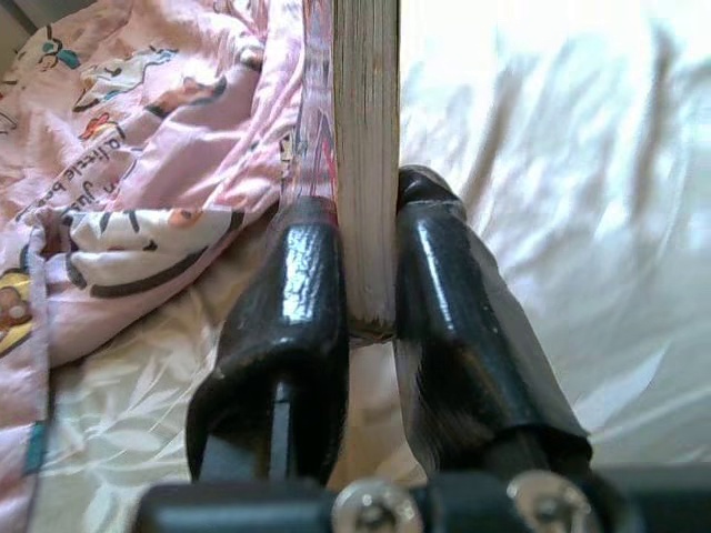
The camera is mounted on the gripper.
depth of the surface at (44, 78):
86 cm
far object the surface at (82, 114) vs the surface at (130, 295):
The surface at (82, 114)
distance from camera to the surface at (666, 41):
37 cm
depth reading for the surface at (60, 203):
44 cm
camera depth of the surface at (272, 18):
58 cm
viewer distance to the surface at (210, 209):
35 cm
